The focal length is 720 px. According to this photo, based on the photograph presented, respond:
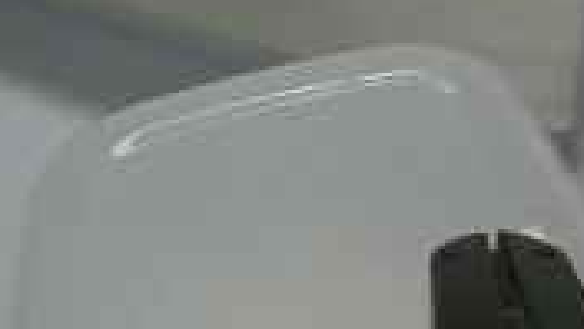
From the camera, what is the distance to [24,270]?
0.813ft

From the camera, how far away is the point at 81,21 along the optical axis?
34.2 cm

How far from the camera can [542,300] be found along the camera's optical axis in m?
0.083

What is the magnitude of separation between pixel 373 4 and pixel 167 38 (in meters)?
0.084

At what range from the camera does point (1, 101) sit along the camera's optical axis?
0.313m

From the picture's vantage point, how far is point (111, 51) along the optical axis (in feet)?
1.062

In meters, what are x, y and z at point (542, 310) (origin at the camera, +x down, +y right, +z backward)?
(0.017, 0.030, -0.081)

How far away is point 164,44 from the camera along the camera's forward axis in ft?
1.040

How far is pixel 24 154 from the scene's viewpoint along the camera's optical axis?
288 millimetres

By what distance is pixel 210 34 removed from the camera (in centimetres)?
29.6

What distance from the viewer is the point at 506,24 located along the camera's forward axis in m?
0.264

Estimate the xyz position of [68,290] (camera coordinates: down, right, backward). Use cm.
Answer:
(3.9, -6.7, -23.5)

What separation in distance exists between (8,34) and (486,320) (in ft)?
1.011

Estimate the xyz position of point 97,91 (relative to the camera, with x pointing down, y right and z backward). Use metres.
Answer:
(-0.027, -0.073, -0.307)
